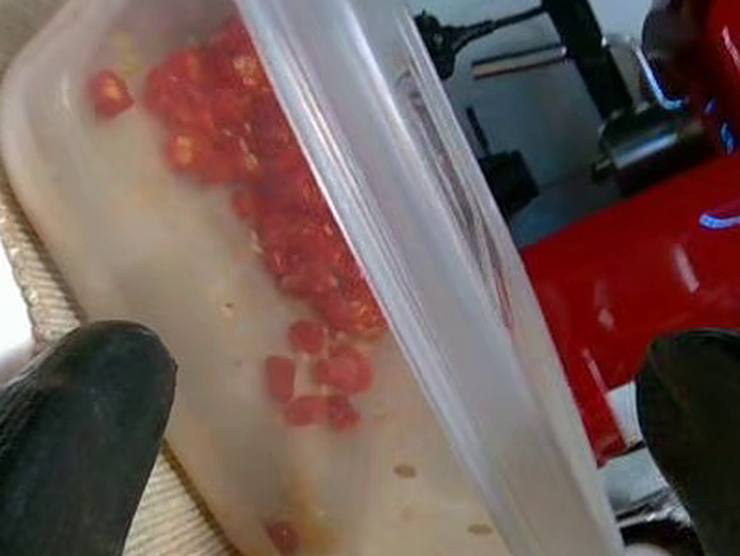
which is deeper pixel <618, 131> or pixel <95, 471>
pixel <618, 131>
So how far away from us is pixel <341, 101> in this picture?
8.2 cm
What is the direct line distance between pixel <307, 43> and pixel <502, 162>?
48.0 cm
How much distance separates the camera from pixel <660, 92>?
45.4 cm
quick q: pixel <82, 155> under 7.4 cm from the cam? (Y/N)
N
So which is further, pixel <502, 162> or pixel <307, 43>?
pixel <502, 162>
